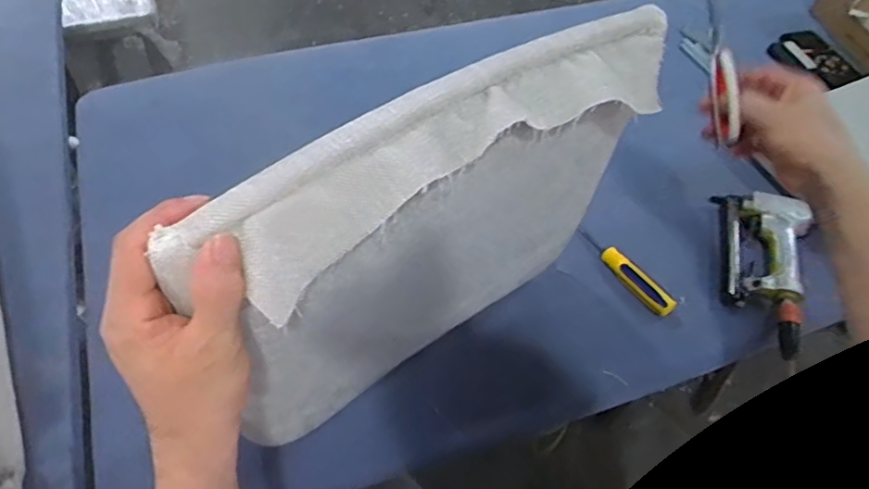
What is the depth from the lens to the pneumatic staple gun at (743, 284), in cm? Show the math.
Edge pixels: (765, 192), (784, 360)
Real size parallel to the image plane ≈ 22.8 cm
Apparent size = sqrt((784 - 765)^2 + (360 - 192)^2) = 169 px
Focal length ≈ 580 px
Depth = focal length * real size / apparent size = 580 * 22.8 / 169 = 78.2 cm
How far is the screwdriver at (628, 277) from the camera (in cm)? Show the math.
Edge pixels: (578, 228), (672, 313)
Real size parallel to the image plane ≈ 17.0 cm
Apparent size = sqrt((672 - 578)^2 + (313 - 228)^2) = 127 px
Depth = focal length * real size / apparent size = 580 * 17.0 / 127 = 77.6 cm
